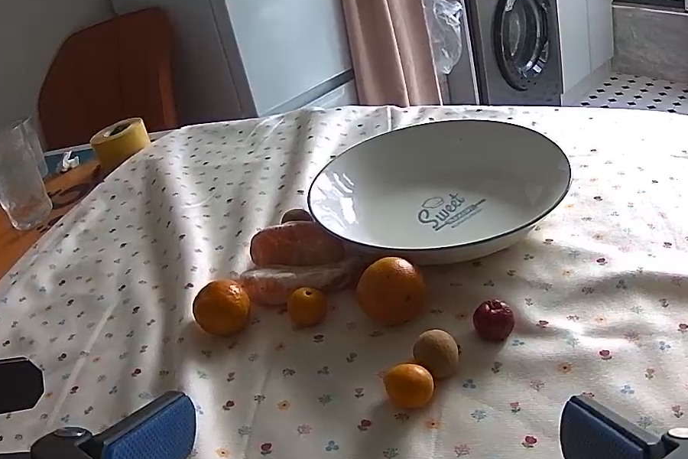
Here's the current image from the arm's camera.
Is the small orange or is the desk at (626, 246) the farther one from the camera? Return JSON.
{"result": "desk"}
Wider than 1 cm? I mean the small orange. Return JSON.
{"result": true}
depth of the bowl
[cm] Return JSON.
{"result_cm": 48}
